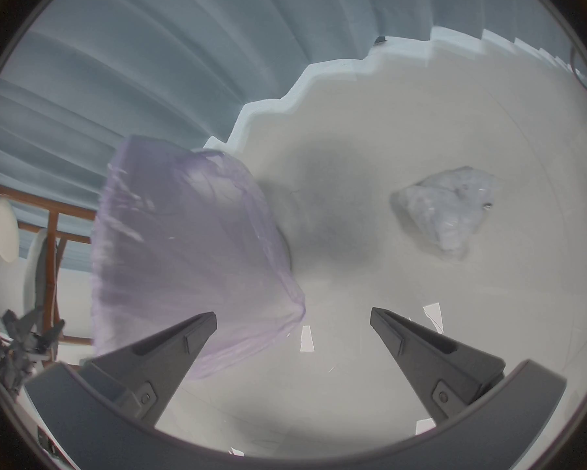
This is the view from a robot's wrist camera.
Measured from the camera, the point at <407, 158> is 8.0 inches away.
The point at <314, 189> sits 10.9 inches from the camera.
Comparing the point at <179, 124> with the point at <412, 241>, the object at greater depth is the point at <179, 124>.
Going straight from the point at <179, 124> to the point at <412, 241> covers 23.9 inches.
